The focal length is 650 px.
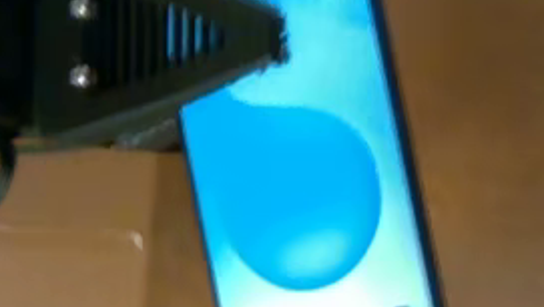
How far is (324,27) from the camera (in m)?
0.19

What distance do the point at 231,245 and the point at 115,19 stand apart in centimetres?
7.7

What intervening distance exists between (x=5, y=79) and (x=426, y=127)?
244 millimetres

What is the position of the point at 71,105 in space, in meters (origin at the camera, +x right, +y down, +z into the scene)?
(-0.059, -0.014, 0.216)

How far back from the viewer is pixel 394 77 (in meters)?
0.18

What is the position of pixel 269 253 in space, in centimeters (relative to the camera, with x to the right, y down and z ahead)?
(0.0, 3.1, 20.0)

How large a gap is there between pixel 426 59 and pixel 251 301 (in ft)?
0.81

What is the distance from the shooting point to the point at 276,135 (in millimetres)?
202

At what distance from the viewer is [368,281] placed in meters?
0.18

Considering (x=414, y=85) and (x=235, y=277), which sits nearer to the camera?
(x=235, y=277)

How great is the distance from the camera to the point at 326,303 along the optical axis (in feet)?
0.62

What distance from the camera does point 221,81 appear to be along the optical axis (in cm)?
20.7

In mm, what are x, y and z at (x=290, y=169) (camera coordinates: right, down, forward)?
(6, 5, 198)

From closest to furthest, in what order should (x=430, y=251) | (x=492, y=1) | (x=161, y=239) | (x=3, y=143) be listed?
(x=430, y=251) < (x=3, y=143) < (x=492, y=1) < (x=161, y=239)

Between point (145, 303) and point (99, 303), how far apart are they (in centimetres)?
5.9

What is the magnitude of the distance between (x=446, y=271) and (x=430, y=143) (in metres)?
0.08

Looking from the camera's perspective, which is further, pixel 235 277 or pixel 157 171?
pixel 157 171

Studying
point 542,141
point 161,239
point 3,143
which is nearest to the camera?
point 3,143

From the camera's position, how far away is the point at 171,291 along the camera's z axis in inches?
32.51

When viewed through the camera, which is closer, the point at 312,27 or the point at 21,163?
the point at 312,27

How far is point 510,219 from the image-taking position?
1.032ft

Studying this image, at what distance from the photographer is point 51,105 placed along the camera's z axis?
0.22m
